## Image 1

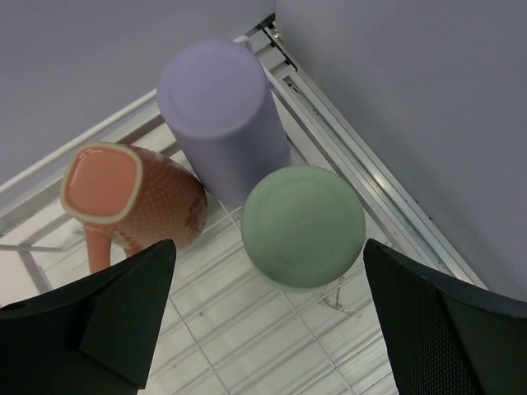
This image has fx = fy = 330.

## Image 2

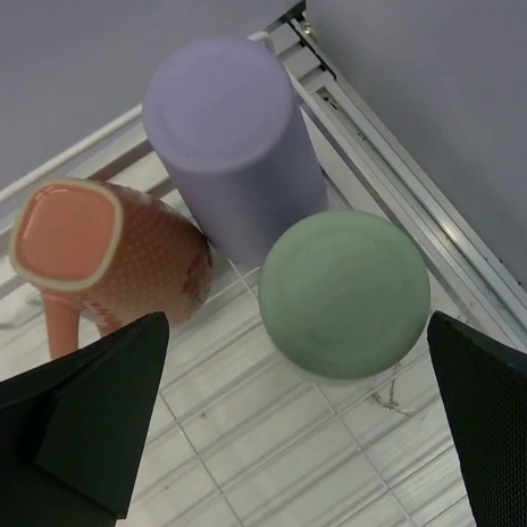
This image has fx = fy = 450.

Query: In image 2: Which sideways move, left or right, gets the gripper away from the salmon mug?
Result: right
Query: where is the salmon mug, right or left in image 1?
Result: left
